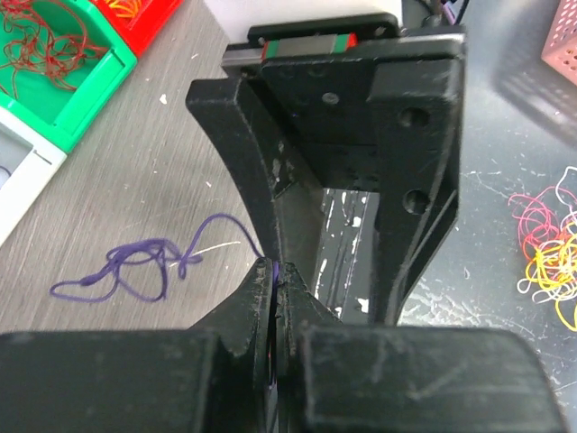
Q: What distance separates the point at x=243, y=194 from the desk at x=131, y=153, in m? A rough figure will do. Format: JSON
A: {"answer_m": 0.30}
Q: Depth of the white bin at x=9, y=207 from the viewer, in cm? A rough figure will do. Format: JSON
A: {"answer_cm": 34}
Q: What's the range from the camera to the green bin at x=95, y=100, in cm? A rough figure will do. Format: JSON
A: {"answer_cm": 37}
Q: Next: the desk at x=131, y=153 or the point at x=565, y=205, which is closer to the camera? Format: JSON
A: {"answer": "desk at x=131, y=153"}
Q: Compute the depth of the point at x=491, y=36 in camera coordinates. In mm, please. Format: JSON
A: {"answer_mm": 585}
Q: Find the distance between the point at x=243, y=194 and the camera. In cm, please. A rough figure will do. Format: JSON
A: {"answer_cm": 16}
